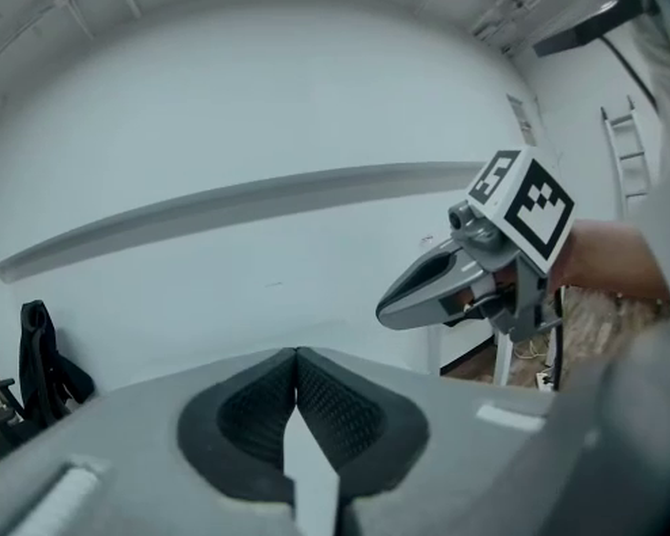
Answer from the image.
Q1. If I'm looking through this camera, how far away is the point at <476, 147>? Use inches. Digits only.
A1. 47.5

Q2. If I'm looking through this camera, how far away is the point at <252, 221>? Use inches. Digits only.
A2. 38.1

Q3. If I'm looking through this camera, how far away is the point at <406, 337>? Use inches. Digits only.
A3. 51.3

